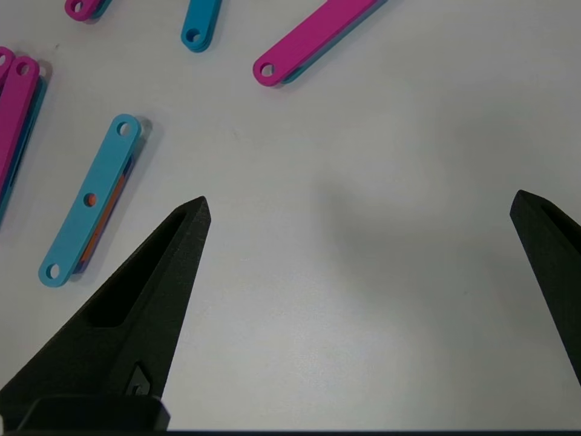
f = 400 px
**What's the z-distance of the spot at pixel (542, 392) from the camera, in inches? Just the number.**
7.7

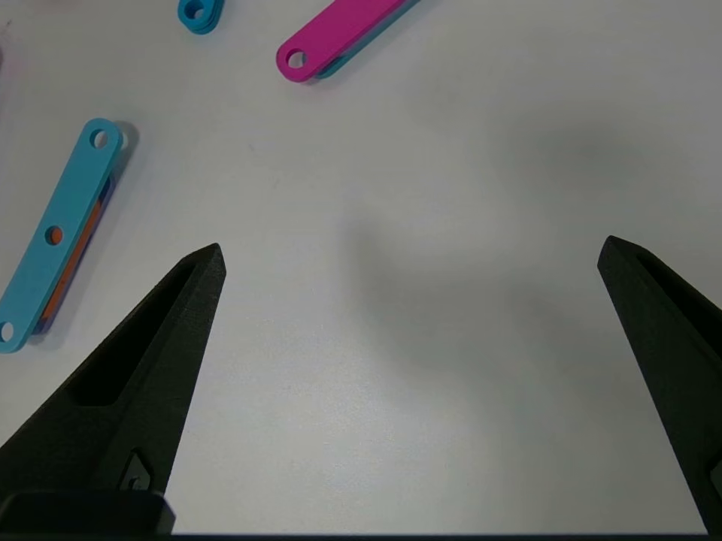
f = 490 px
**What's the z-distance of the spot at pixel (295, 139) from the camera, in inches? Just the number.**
9.0

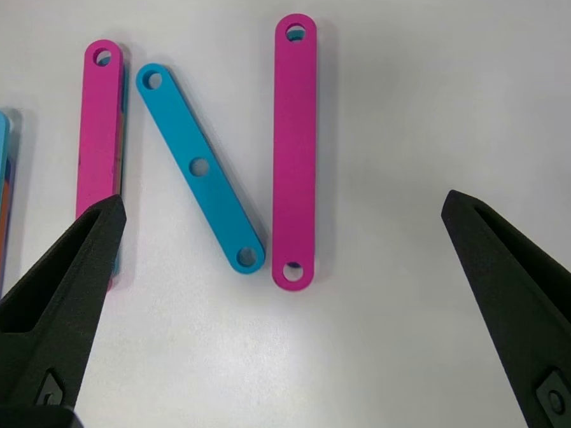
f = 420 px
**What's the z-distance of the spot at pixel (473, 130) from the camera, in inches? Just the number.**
8.0

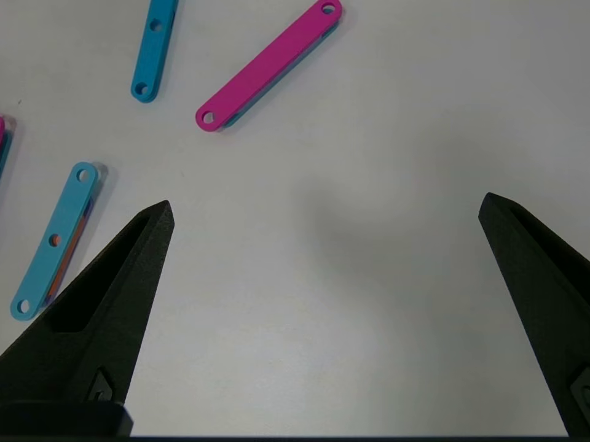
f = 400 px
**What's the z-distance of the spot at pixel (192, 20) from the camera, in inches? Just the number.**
12.0

